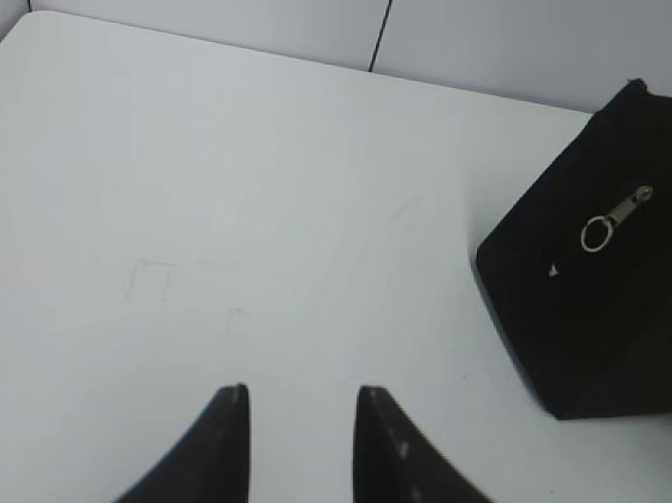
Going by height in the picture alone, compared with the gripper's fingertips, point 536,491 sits lower.
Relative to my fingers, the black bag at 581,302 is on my right.
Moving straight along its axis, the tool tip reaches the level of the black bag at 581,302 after 22 centimeters.
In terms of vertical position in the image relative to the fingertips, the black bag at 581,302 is further up.
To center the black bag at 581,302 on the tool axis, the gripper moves 16 centimeters to the right and 7 centimeters down.
